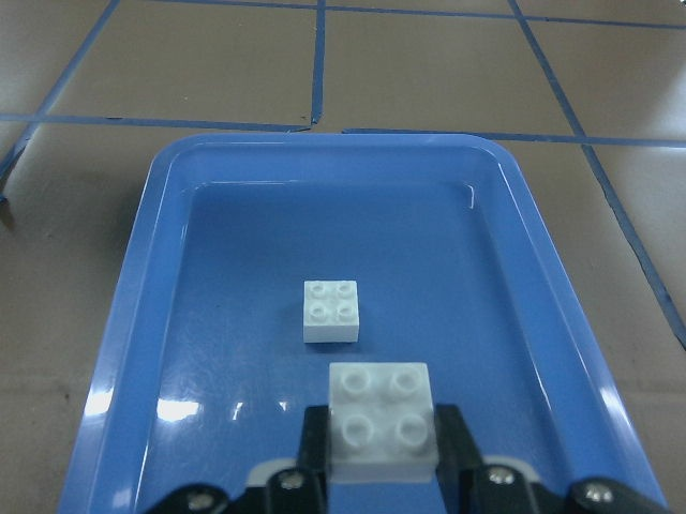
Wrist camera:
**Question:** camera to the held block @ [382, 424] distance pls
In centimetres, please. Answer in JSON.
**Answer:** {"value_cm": 14.9}

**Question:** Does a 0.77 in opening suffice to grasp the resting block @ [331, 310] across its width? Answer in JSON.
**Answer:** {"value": false}

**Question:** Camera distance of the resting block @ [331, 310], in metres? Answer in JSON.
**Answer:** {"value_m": 0.287}

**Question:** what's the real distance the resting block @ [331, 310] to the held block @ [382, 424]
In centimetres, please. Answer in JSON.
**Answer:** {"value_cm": 14.1}

